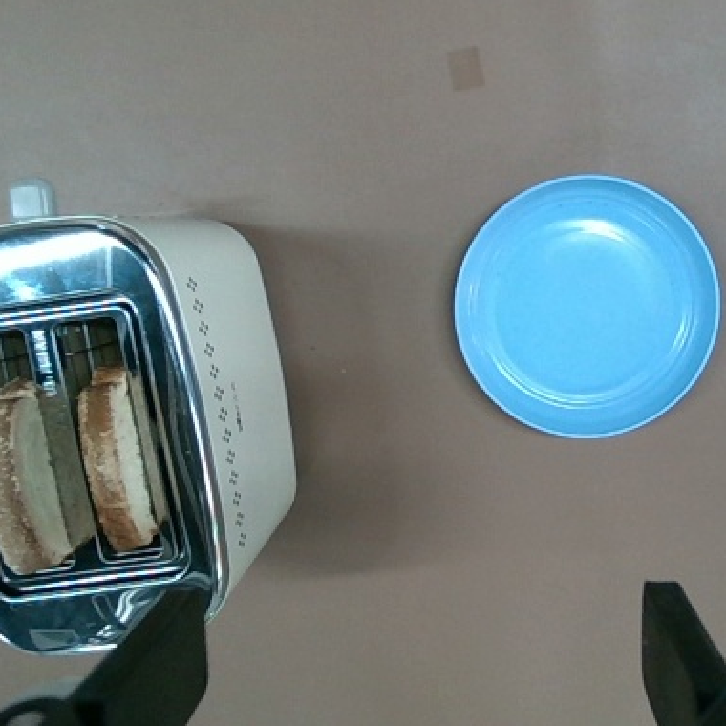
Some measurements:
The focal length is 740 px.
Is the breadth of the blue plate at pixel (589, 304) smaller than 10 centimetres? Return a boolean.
false

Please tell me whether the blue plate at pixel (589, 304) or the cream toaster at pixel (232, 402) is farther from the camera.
blue plate

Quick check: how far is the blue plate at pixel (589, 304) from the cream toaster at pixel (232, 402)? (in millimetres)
271

